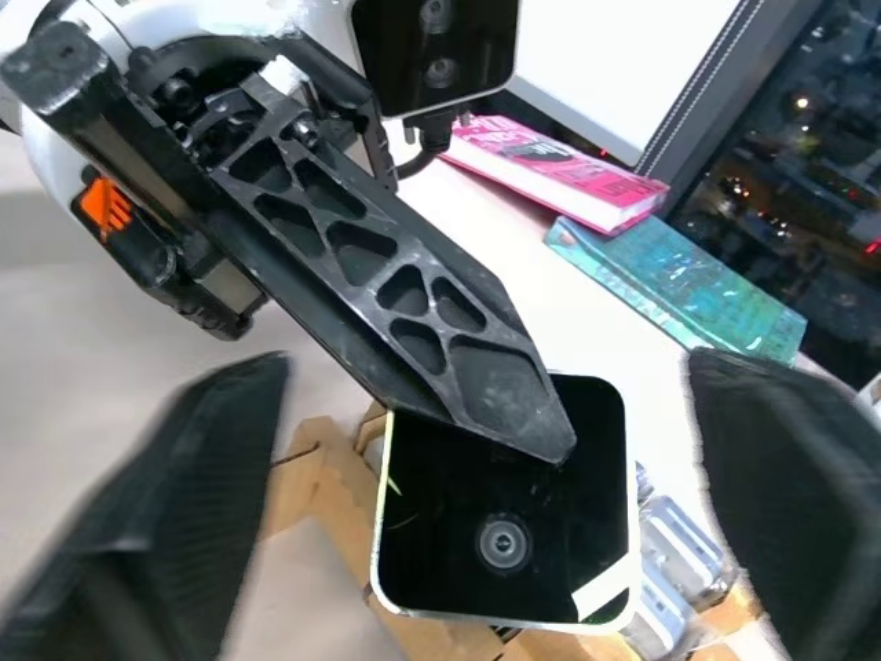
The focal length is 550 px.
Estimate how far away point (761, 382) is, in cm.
7.6
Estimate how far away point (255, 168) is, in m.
0.100
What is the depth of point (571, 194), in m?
0.508
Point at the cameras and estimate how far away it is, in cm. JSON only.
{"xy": [504, 530], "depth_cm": 9.5}
